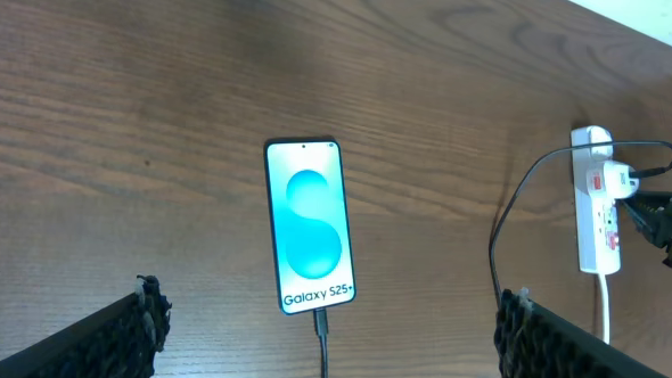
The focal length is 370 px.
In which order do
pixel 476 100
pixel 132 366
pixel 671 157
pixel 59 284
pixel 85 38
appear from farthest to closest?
pixel 671 157, pixel 476 100, pixel 85 38, pixel 59 284, pixel 132 366

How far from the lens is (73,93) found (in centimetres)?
28.6

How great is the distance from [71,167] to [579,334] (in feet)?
1.082

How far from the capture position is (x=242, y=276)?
1.067 feet

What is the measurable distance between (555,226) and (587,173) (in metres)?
0.086

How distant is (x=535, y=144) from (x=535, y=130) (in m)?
0.019

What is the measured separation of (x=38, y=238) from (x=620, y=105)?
2.535 ft

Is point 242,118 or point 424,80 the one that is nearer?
point 242,118

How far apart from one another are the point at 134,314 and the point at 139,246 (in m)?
0.234

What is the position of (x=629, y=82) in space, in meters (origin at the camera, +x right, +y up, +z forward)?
(0.489, 0.178, 0.611)

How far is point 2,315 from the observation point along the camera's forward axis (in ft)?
0.842

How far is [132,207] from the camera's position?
296 mm

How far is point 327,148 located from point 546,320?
11.48 inches

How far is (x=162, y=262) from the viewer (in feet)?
0.986

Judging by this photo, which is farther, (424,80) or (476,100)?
(476,100)

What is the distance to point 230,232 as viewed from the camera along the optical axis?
0.325m

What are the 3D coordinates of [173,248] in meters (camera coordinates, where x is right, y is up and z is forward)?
(-0.134, -0.049, 0.305)

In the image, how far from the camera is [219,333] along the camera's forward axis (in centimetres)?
31.4

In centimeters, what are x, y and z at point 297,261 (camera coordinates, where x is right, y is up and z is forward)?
(-3.5, -6.6, 33.7)

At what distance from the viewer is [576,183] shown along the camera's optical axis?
20.48 inches

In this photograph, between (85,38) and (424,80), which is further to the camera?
(424,80)

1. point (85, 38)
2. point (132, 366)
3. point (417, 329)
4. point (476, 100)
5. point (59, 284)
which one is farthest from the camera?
point (476, 100)

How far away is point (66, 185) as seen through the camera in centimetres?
27.9
